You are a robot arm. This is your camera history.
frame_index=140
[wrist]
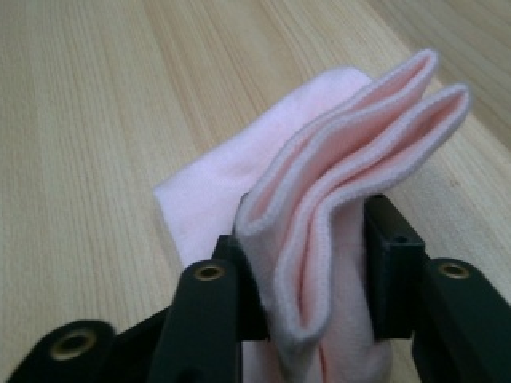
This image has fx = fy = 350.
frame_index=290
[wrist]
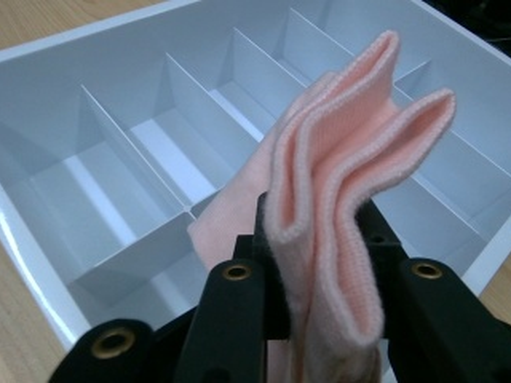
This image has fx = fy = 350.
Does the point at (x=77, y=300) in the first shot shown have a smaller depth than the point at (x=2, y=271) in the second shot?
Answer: Yes.
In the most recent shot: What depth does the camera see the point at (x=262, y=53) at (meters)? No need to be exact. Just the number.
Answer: 0.26
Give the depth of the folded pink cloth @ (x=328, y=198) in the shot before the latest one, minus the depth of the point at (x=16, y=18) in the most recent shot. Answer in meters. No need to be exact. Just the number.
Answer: -0.26
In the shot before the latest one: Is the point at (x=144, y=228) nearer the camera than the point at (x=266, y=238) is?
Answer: No.
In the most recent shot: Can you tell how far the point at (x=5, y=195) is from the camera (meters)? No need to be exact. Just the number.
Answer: 0.14
